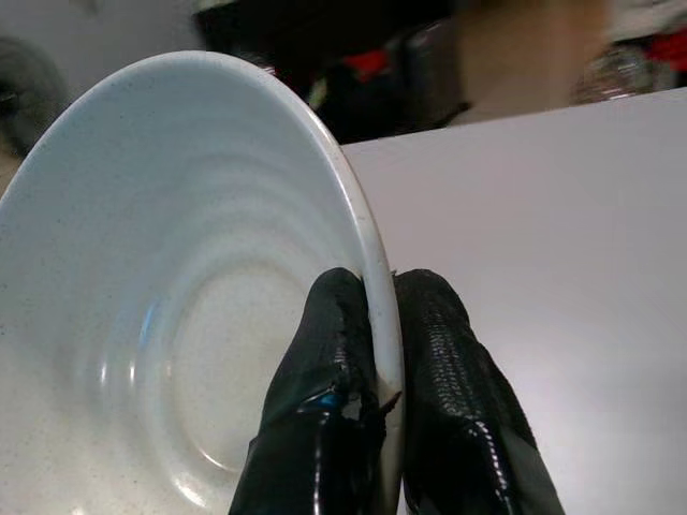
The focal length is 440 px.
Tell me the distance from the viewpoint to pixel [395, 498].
0.064 m.
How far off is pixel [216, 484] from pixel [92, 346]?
0.066 m.
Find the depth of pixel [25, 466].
0.142 m.
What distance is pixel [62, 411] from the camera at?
0.147 m.
